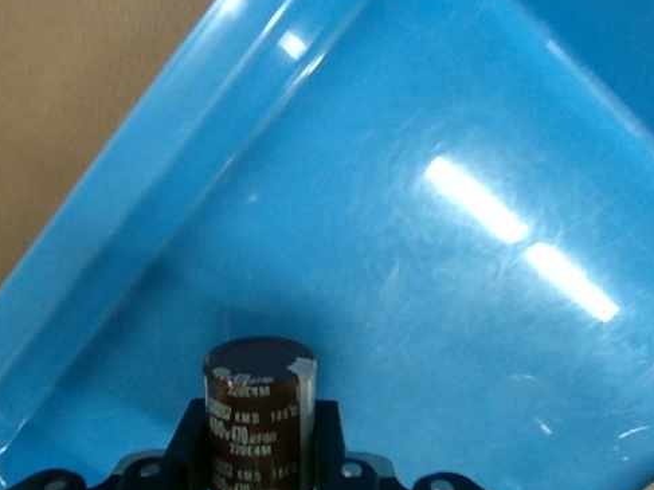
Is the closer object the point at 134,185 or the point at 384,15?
the point at 134,185

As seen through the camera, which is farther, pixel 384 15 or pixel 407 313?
pixel 407 313

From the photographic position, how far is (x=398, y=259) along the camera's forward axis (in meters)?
0.157

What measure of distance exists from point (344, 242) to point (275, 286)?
0.080 feet

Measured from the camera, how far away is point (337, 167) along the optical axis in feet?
0.488

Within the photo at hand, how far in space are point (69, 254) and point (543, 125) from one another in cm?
13.1

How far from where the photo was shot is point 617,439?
179 millimetres

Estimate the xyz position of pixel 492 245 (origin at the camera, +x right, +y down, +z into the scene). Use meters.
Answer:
(0.049, 0.000, 0.159)

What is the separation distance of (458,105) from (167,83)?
8.0 centimetres

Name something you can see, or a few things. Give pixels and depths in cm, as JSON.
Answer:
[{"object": "dark brown capacitor", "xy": [257, 438], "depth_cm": 12.6}]

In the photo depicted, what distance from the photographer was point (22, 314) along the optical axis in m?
0.120

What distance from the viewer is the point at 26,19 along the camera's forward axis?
13.4cm

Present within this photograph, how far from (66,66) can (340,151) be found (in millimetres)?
78

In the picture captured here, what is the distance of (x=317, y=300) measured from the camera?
158mm

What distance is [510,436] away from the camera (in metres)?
0.175

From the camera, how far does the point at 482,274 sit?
161 millimetres

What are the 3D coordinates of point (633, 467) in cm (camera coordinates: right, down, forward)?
(10.5, 7.7, 18.3)

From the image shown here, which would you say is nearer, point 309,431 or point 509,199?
point 309,431
